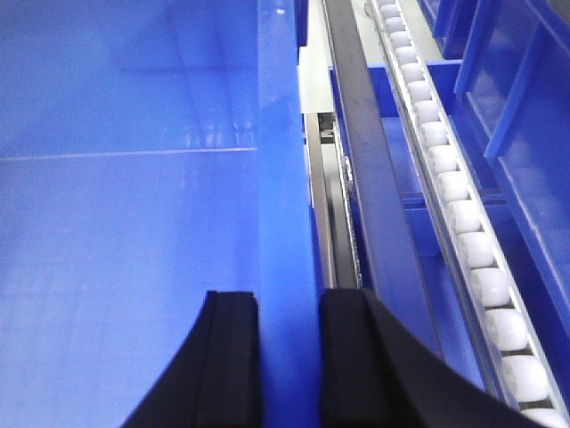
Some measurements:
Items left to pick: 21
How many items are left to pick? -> There are 21 items left to pick.
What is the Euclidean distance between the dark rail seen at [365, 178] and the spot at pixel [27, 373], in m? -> 0.282 metres.
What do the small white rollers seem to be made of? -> They seem to be made of plastic.
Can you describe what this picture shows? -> Two dark gripper fingers point toward a blue structure with smooth panels, an upright blue strip, and a track of small white rollers on the right.
